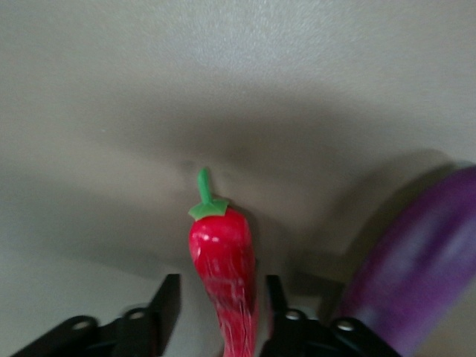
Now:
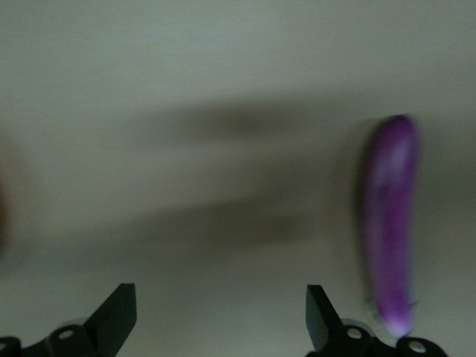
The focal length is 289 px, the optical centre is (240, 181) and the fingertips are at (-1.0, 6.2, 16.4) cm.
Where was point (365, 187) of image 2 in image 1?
[382, 258]
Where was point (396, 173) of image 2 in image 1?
[437, 263]
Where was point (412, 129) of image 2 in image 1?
out of view
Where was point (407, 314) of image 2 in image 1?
out of view
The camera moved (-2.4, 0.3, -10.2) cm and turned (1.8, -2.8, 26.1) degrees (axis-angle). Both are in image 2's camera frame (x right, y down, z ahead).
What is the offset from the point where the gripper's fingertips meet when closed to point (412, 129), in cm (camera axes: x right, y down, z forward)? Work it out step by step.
In image 1: out of view, so can't triangulate
Estimated depth ≈ 22.6 cm
Right of the camera ≈ 13.6 cm
Down from the camera ≈ -4.2 cm
Offset = (right, down, depth) - fingertips = (13.6, -4.2, 22.6) - (-1.0, 6.2, 16.4) = (14.6, -10.4, 6.2) cm
If I closed now, would that point be between the fingertips? no
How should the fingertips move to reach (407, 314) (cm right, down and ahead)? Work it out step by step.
In image 1: out of view, so can't triangulate
Estimated depth ≈ 27.9 cm
Right of the camera ≈ 16.3 cm
Down from the camera ≈ 12.9 cm
Offset = (right, down, depth) - fingertips = (16.3, 12.9, 27.9) - (-1.0, 6.2, 16.4) = (17.3, 6.7, 11.5) cm
If I closed now, would that point be between the fingertips? no
